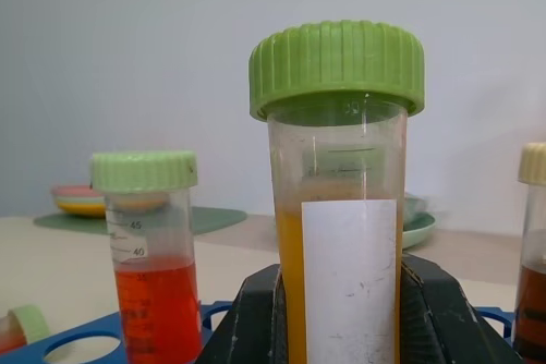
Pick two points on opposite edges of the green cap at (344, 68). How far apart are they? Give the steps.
True size ~ 3.2 cm
Edges: (249, 72), (422, 66)
Size in pixels = sqrt((422 - 249)**2 + (72 - 66)**2) = 173 px
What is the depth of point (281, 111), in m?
0.081
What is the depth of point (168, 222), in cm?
14.5
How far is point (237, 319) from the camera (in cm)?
7.4
